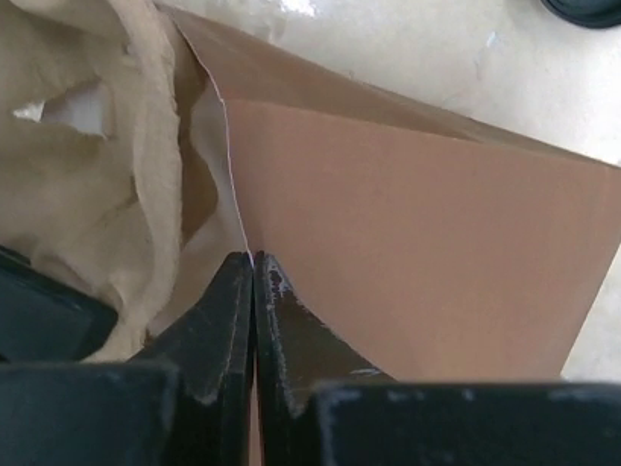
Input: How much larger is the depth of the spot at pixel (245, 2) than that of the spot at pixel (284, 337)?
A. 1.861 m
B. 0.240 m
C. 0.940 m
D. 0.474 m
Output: B
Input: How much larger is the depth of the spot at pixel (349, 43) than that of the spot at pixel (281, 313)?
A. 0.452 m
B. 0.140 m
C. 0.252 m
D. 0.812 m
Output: C
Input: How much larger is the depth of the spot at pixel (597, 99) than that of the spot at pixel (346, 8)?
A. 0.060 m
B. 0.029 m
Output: A
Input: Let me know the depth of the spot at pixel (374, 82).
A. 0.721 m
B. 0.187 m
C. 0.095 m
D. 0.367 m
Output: D
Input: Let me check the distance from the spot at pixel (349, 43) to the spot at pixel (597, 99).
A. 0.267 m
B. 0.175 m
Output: B
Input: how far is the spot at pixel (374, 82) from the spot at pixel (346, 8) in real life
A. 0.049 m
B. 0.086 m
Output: A
